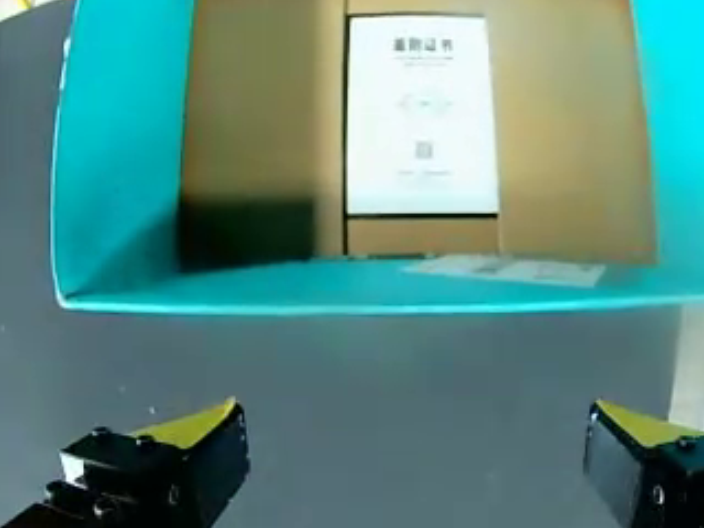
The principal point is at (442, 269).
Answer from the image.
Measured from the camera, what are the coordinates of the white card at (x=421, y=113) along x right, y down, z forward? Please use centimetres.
(-0.1, -10.4, 34.5)
